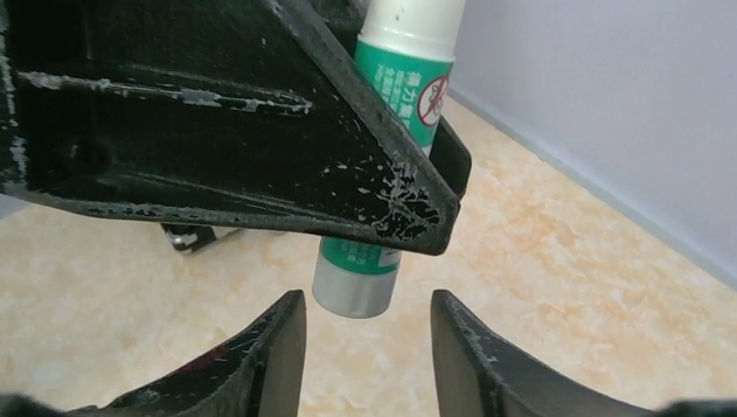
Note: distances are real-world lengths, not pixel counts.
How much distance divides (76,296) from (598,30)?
645 mm

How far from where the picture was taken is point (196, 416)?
62mm

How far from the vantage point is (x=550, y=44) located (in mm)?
618

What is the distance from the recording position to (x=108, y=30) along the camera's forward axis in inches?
3.72

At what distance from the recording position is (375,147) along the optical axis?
92 millimetres

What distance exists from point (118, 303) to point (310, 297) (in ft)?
0.68

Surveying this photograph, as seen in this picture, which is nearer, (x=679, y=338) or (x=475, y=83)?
(x=679, y=338)

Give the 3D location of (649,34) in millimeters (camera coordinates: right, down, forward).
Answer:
(291, -180, 518)

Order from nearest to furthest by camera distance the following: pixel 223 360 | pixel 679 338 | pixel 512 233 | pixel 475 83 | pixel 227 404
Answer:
1. pixel 227 404
2. pixel 223 360
3. pixel 679 338
4. pixel 512 233
5. pixel 475 83

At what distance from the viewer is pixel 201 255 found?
0.58 meters

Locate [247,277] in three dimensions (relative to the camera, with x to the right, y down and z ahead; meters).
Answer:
(-0.135, 0.077, 0.562)

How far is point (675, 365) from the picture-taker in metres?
0.48

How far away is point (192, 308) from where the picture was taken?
53.8 centimetres

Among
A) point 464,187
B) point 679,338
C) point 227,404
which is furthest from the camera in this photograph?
point 679,338

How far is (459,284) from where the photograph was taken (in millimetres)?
549

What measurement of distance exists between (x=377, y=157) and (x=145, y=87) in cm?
4.3

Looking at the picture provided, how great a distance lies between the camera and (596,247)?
57.7 cm

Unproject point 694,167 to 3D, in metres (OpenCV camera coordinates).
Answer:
(0.358, -0.045, 0.544)

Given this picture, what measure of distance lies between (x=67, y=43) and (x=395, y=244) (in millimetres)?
70

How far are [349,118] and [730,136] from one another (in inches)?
21.68

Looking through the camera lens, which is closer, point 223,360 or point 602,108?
point 223,360

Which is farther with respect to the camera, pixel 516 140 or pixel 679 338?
pixel 516 140
